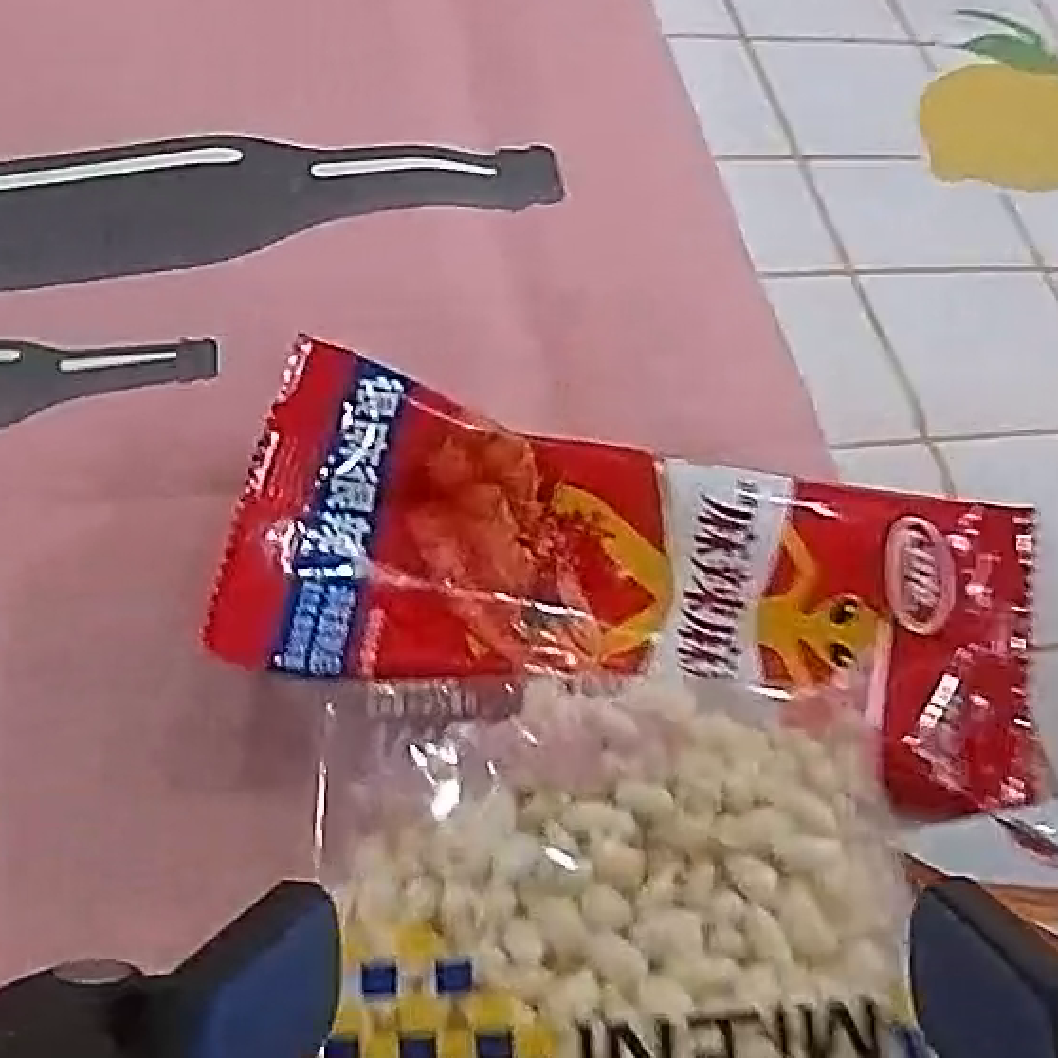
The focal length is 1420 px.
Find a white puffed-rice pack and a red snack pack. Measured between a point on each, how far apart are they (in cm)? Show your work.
White puffed-rice pack: at (620, 1022), depth ≈ 17.6 cm
Red snack pack: at (401, 543), depth ≈ 22.8 cm
Gap in the image plane ≈ 7.3 cm
Depth gap = 22.8 - 17.6 = 5.2 cm
Total distance = sqrt(gap in the image plane^2 + depth gap^2) = sqrt(7.3^2 + 5.2^2) = 9.0 cm
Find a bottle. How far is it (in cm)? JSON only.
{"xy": [200, 200], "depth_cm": 28.9}
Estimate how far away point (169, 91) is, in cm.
31.0
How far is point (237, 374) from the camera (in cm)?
26.3
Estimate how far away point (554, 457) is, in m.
0.236
